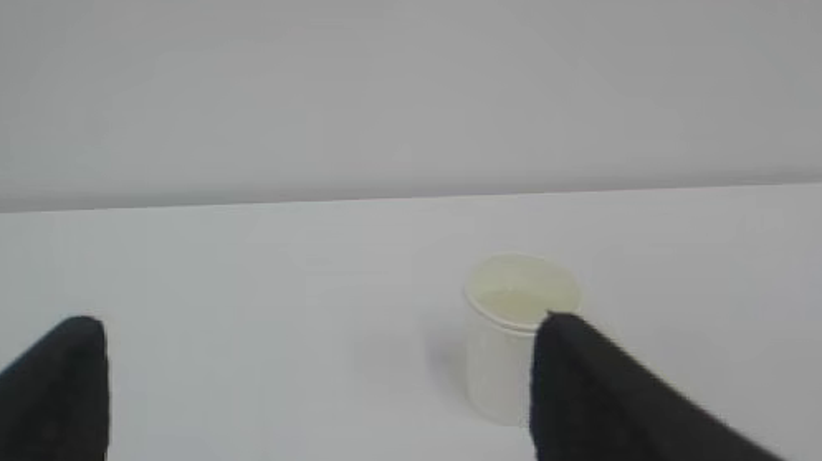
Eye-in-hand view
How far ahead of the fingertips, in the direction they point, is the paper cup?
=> 14.1 inches
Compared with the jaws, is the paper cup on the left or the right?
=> Right
